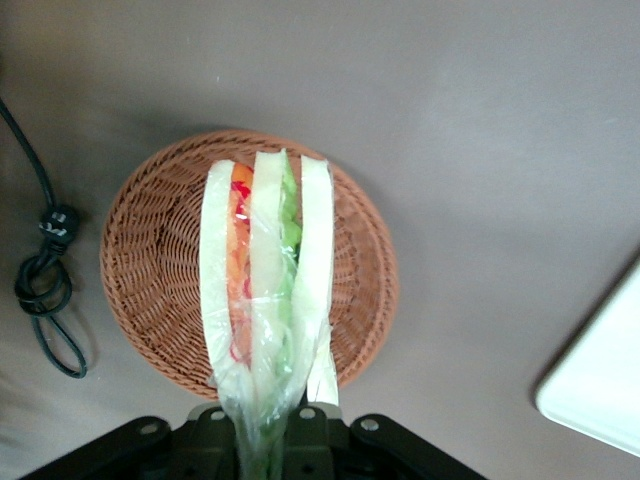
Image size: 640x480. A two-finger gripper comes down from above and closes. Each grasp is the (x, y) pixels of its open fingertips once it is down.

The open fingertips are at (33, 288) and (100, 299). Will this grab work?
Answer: No

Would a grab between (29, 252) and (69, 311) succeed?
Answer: Yes

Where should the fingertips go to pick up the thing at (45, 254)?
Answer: [[26, 248], [73, 262]]

